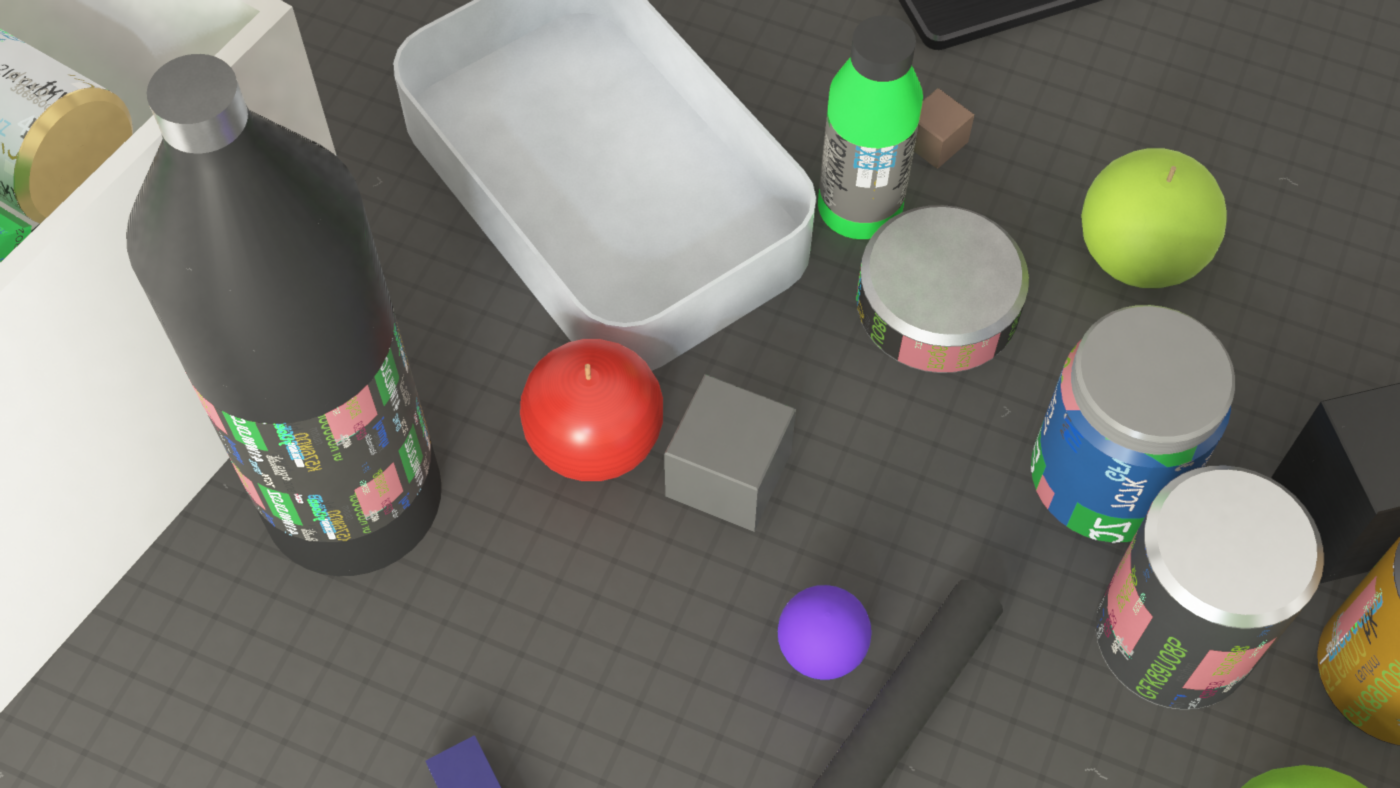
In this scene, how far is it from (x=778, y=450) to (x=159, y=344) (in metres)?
0.284

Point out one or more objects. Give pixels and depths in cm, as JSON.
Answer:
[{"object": "block", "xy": [942, 128], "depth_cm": 93.0}, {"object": "tray", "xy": [607, 167], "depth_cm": 94.5}]

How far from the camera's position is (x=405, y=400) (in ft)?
2.464

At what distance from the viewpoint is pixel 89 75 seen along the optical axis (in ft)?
2.902

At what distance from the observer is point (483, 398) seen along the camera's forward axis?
2.881 ft

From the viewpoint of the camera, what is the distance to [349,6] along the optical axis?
1.004m

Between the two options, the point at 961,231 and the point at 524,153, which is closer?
the point at 961,231

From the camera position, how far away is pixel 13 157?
73.2 cm

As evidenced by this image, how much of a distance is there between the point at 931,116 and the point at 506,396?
275 mm

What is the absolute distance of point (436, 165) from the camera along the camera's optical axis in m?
0.939

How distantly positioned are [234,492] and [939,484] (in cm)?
34.7

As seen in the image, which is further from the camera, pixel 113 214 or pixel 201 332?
pixel 113 214

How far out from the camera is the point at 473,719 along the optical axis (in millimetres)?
796

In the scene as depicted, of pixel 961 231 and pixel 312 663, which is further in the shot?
pixel 961 231

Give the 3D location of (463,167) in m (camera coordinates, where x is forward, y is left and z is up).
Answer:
(0.892, 0.122, 0.117)

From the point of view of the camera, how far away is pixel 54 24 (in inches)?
33.83

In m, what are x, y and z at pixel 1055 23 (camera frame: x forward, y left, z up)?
(1.000, -0.205, 0.214)

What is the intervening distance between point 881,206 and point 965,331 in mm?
88
